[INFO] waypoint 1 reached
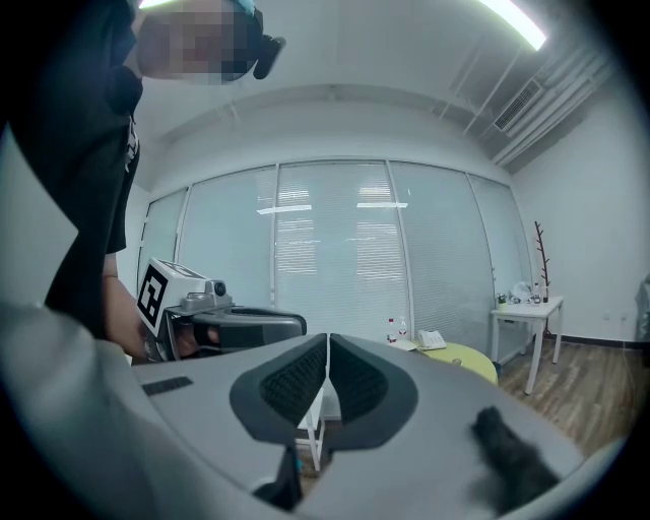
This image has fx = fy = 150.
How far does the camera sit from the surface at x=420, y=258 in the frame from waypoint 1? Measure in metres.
1.19
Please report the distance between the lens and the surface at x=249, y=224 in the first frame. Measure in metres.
1.24
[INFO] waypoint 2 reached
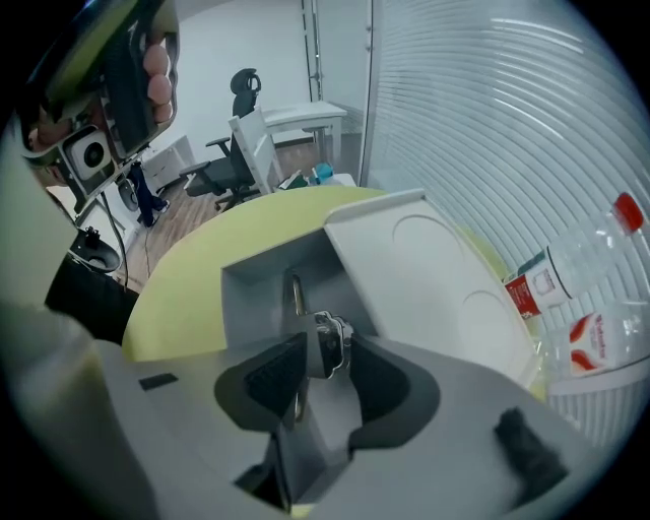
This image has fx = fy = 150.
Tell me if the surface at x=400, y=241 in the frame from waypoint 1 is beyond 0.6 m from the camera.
yes
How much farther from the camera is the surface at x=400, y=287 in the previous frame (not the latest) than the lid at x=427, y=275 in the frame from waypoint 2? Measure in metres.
1.04
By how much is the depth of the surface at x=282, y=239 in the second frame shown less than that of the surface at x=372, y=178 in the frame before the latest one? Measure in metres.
1.08
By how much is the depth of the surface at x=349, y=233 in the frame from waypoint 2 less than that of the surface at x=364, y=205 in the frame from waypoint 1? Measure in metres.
1.13
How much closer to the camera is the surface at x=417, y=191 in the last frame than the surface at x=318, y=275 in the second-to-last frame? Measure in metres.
1.02
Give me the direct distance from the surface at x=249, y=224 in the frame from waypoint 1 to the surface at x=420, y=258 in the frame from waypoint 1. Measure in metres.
1.52
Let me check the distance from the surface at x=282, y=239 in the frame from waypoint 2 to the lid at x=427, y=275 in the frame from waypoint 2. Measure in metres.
0.20
